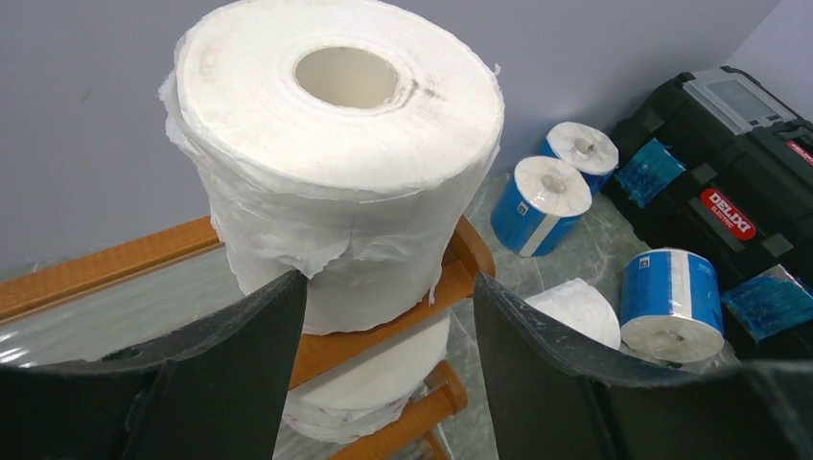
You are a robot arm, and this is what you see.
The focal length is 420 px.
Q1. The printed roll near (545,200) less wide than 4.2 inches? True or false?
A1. False

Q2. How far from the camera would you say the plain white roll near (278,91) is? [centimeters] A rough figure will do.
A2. It's 13 centimeters away.

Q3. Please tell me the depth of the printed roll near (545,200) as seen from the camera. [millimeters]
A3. 541 millimeters from the camera.

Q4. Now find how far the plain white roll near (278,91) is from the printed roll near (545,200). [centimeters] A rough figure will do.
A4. About 47 centimeters apart.

